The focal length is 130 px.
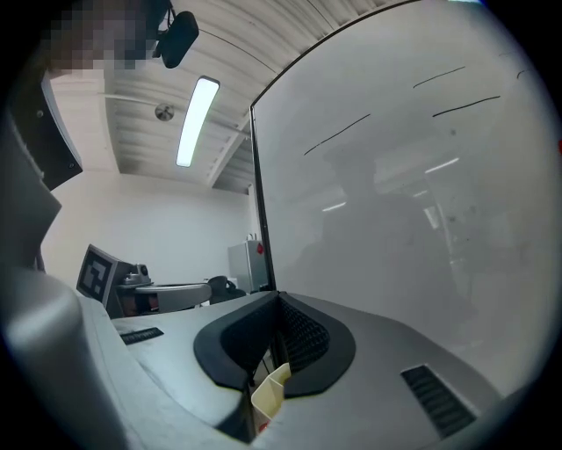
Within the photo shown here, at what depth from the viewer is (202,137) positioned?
170.5 centimetres

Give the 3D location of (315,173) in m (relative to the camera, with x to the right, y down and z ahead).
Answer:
(0.058, -0.085, 0.211)

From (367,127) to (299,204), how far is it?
16.5 cm

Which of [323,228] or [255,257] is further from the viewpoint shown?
[255,257]

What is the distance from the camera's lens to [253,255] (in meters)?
2.231

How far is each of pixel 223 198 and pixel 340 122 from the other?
3102mm

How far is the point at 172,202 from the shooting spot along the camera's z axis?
2128 millimetres

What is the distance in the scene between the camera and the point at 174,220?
2085 millimetres

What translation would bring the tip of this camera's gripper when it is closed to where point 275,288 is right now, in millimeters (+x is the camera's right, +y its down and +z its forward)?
(-5, 80, 151)

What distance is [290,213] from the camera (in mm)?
245

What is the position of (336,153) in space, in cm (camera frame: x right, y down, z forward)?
(8.7, -11.1, 18.5)

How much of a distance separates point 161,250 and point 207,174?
1.776 metres

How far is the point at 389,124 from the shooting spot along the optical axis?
0.127m

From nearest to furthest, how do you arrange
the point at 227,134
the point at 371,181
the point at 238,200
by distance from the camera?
the point at 371,181 < the point at 227,134 < the point at 238,200

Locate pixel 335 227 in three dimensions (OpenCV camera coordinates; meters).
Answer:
(0.078, 0.004, 0.182)

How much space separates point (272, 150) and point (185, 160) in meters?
1.942

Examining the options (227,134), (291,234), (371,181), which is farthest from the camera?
(227,134)

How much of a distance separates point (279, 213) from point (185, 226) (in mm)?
2644

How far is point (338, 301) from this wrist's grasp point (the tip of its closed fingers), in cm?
12.4

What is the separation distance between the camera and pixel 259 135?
34.6cm

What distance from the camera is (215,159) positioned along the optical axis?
2.242 meters

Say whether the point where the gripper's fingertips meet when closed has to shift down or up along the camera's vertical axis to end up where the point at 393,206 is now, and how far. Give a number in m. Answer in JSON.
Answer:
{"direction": "up", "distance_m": 0.074}

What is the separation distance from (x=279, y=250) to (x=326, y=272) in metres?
0.102

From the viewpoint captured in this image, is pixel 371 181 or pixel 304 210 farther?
pixel 304 210

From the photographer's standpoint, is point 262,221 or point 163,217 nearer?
point 262,221

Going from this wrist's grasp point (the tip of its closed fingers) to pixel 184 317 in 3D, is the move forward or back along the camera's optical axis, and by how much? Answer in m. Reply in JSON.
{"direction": "back", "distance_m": 0.037}

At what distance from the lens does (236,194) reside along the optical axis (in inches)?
124.71
